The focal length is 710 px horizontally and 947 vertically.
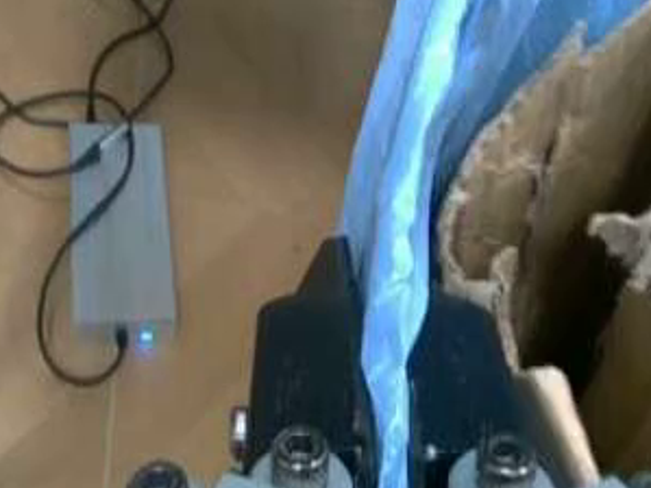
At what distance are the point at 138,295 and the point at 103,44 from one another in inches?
15.24

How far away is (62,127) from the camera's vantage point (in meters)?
1.079

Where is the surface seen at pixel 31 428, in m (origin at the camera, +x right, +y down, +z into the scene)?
(-0.373, 0.176, 0.876)

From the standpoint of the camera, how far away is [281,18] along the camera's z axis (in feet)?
4.311

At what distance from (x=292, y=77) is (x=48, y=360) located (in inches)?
22.41

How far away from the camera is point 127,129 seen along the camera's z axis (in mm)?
1060

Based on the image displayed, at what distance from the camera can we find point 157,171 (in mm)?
1048

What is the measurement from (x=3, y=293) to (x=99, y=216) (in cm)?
14.9

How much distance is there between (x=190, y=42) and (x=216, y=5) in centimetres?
9.0

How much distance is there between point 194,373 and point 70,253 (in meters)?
0.208

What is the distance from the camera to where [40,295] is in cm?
95.2

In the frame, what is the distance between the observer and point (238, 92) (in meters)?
1.209

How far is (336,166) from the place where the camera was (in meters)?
1.197

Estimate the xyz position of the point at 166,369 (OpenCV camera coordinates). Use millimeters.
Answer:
(-219, 130, 960)

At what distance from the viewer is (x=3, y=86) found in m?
1.081

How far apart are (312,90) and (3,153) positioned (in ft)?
1.698

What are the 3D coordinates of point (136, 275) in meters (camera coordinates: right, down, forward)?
(-0.261, 0.034, 0.965)

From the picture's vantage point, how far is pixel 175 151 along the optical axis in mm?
1121
